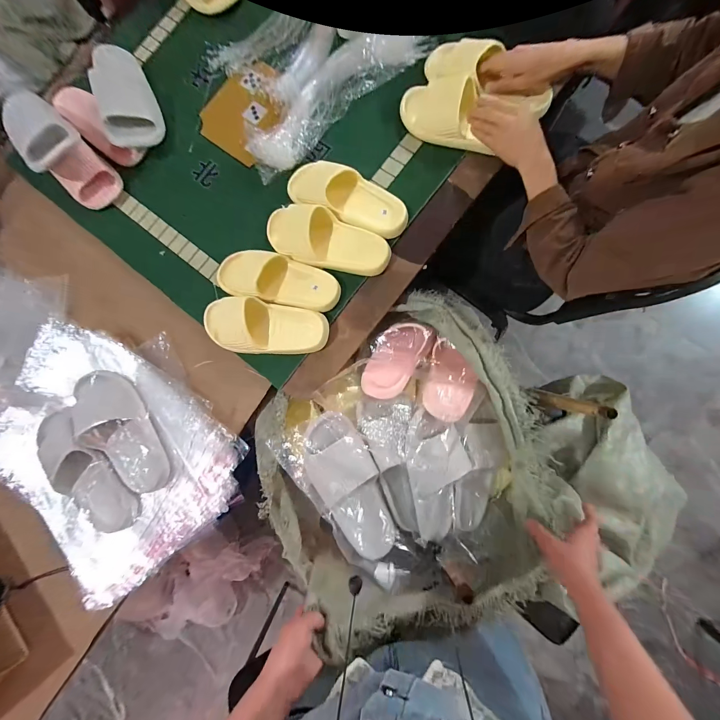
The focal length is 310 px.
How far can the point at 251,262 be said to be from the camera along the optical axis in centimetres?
60.2

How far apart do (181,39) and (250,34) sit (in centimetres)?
17.4

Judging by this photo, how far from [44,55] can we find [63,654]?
2.173 m

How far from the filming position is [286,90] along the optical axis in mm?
641

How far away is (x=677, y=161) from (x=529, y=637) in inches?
59.52

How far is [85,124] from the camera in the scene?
62.1 cm

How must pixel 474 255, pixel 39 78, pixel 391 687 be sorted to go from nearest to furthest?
1. pixel 391 687
2. pixel 474 255
3. pixel 39 78

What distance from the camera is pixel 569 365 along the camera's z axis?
119.3 cm

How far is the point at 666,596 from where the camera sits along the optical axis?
3.436ft

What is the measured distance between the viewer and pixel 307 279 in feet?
1.973

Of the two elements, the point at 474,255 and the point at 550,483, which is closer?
the point at 550,483

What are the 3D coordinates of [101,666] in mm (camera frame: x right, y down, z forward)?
(-1055, 1253, 1276)

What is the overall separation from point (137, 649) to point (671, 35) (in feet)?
7.609

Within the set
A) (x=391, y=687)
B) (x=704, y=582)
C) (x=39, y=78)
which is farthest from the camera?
(x=39, y=78)

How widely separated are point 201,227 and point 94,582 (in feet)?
2.369

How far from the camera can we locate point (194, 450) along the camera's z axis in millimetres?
572

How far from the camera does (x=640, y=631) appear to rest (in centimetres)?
106.5

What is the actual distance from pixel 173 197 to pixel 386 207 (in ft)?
1.501

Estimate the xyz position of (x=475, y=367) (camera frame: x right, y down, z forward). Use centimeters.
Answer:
(21.1, 1.5, 57.0)

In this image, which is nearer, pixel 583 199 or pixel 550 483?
pixel 583 199

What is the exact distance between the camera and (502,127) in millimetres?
564

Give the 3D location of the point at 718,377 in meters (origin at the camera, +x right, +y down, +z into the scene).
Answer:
(1.294, 0.061, 1.128)

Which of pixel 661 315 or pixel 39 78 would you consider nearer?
pixel 661 315
